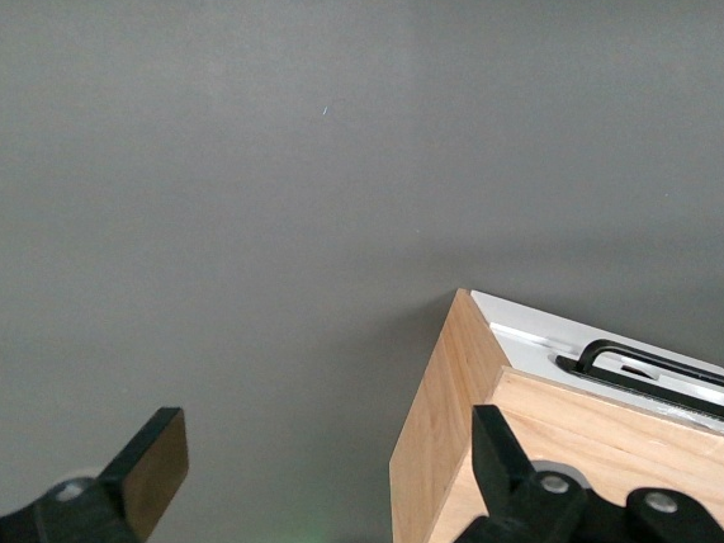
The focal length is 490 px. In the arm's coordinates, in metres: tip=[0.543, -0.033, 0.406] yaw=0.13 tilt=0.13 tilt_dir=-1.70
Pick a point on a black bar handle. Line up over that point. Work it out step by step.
Black bar handle: at (722, 381)
Going straight down, the gripper lands at: (364, 230)
Error right in the picture ~ 0.322 m
Error up in the picture ~ -0.114 m
Picture right, in the arm's axes = (cos(yaw), sin(yaw)) = (cos(0.13), sin(0.13)) = (0.992, 0.130)
Picture up, in the arm's axes = (-sin(yaw), cos(yaw)) = (-0.130, 0.992)
Move = error right * picture right + error up * picture up = 0.322 * (0.992, 0.130) + (-0.114) * (-0.130, 0.992) = (0.334, -0.071) m
Goal = tip + move = (0.543, -0.033) + (0.334, -0.071) = (0.877, -0.104) m
Distance to move = sqrt(0.334**2 + (-0.071)**2) = 0.341 m
Lined up to begin with (within 0.02 m)? 0.341 >= 0.02, so no
